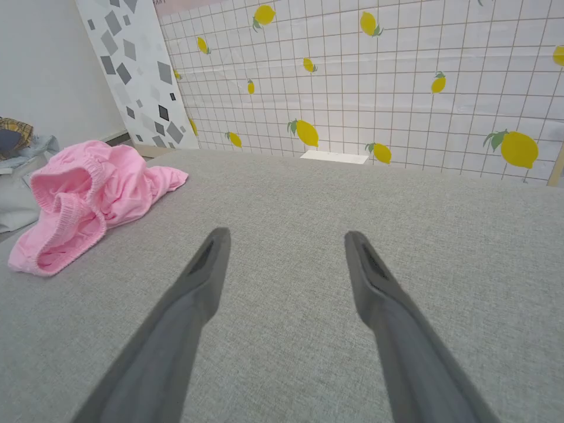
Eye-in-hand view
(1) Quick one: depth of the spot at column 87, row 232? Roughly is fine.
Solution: It's about 12 in away.
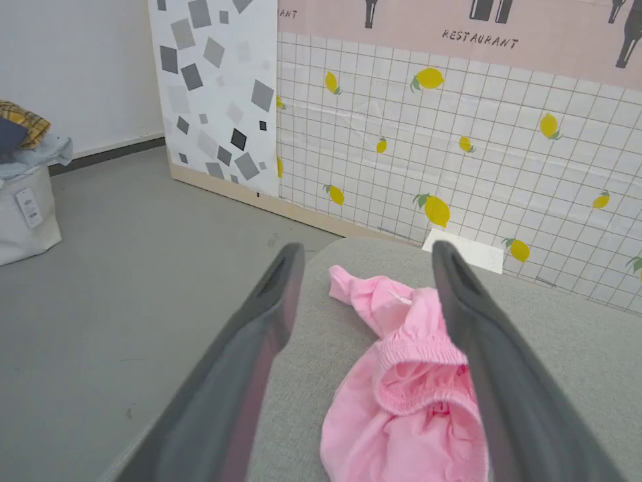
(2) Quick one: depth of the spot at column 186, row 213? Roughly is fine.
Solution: It's about 51 in away.
